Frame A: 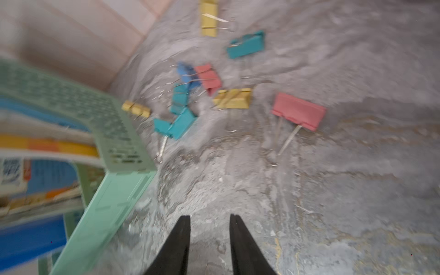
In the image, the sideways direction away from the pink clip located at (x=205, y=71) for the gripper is right.
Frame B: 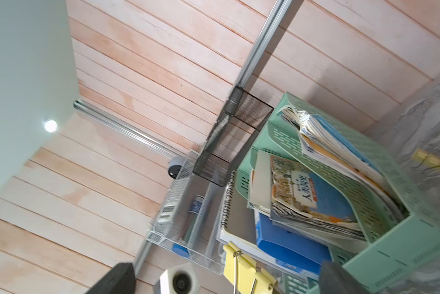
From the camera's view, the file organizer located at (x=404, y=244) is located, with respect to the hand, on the right.
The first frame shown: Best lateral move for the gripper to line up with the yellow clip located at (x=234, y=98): right.
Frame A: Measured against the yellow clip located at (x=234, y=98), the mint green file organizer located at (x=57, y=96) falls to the left in the image.
